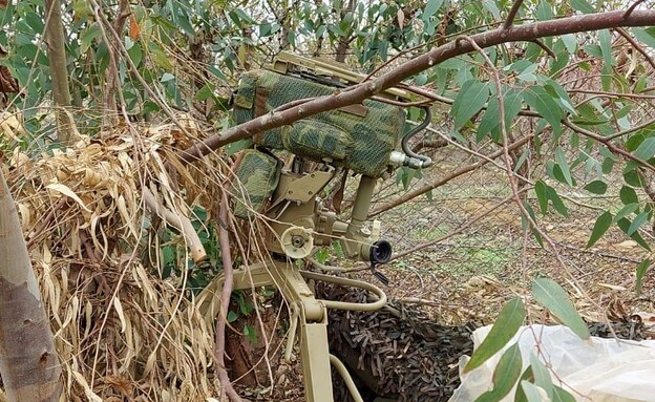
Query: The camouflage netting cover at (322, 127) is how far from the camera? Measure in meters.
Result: Relative to the camera, the camouflage netting cover at (322, 127) sits at a depth of 2.24 m.
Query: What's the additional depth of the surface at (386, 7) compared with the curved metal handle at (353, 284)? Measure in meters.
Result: The distance from the camera to the surface at (386, 7) minus the distance to the curved metal handle at (353, 284) comes out to 0.70 m.
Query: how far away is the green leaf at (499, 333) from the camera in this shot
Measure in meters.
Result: The depth of the green leaf at (499, 333) is 1.41 m.
